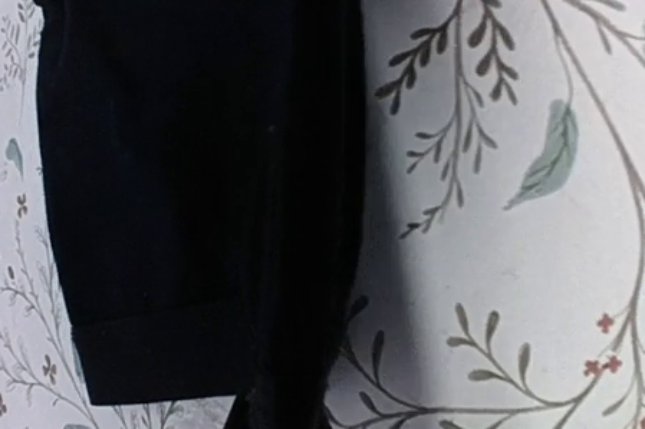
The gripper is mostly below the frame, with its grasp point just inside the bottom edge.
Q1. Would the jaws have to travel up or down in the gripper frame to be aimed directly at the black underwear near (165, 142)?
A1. Up

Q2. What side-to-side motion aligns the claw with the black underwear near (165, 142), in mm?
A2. 37 mm left

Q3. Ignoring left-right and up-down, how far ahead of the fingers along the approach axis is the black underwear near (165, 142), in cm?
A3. Approximately 8.4 cm

